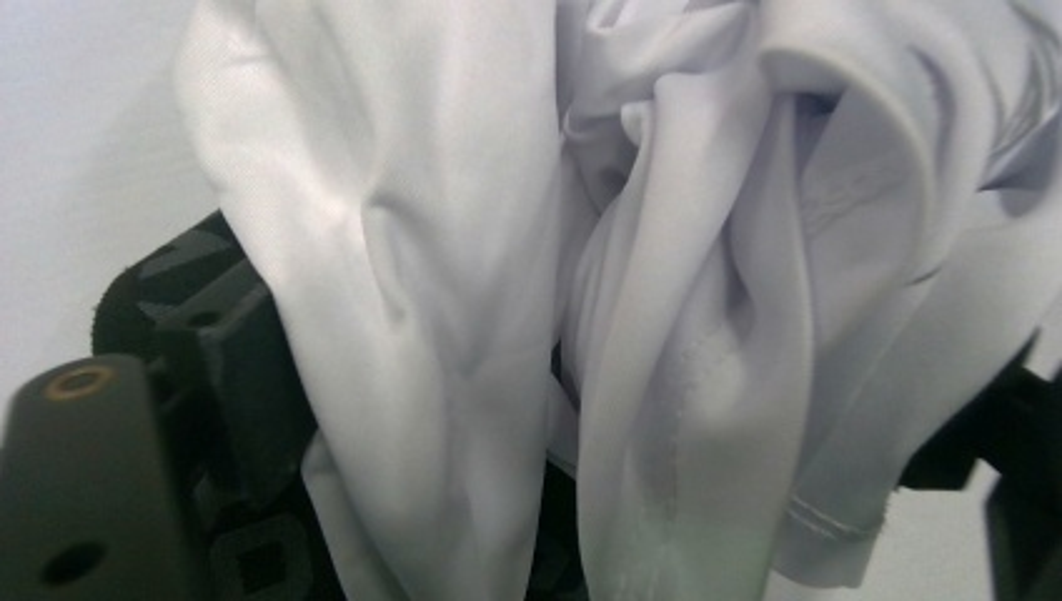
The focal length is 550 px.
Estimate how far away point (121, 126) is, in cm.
12.6
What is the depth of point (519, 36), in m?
0.070
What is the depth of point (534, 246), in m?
0.073
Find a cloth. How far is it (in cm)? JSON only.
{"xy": [725, 194], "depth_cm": 6.0}
